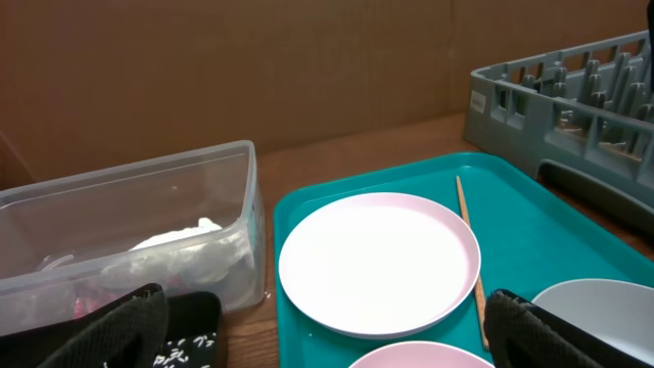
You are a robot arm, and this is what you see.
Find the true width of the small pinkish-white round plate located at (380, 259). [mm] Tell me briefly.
The small pinkish-white round plate located at (380, 259) is roughly 179 mm across.
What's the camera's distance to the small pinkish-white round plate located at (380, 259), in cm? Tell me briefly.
The depth of the small pinkish-white round plate located at (380, 259) is 32.9 cm.
